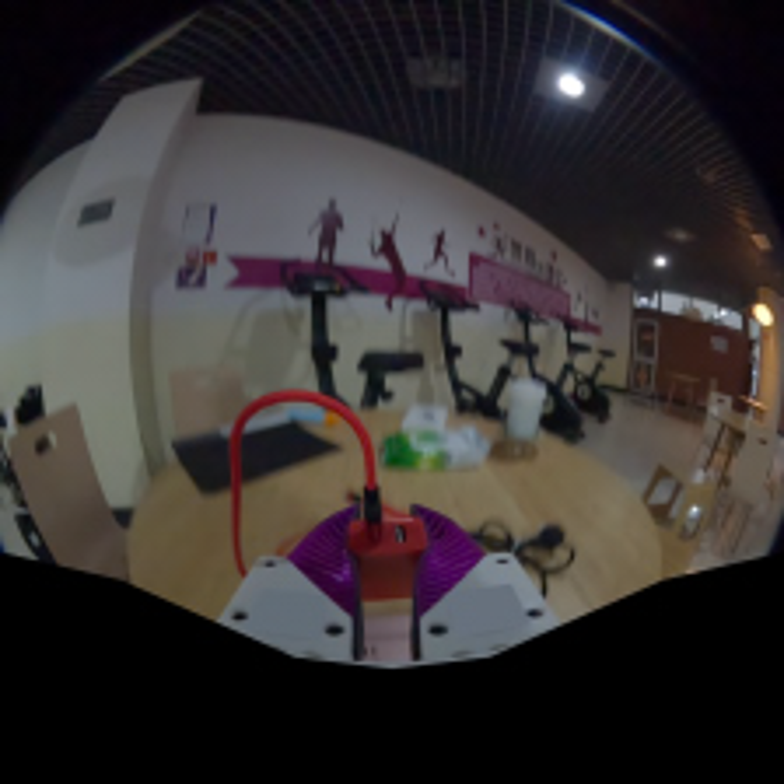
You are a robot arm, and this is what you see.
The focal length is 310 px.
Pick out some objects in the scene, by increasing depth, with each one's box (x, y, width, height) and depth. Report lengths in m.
1. black coiled cable: [472, 518, 106, 77]; 0.366 m
2. black mat: [172, 424, 164, 70]; 0.492 m
3. green plastic package: [382, 430, 66, 39]; 0.574 m
4. white plastic cup: [508, 378, 38, 63]; 0.607 m
5. wooden chair: [172, 368, 76, 70]; 1.144 m

